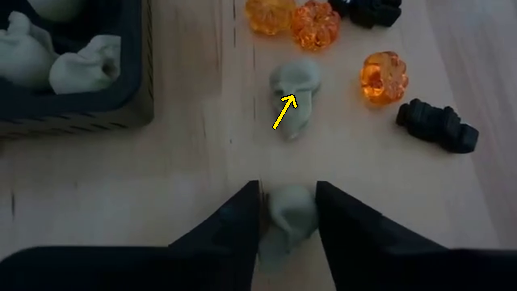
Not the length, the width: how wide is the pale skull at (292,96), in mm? 17 millimeters.
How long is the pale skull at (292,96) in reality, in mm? 29 millimeters.
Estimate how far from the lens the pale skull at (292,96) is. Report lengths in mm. 103 millimeters.
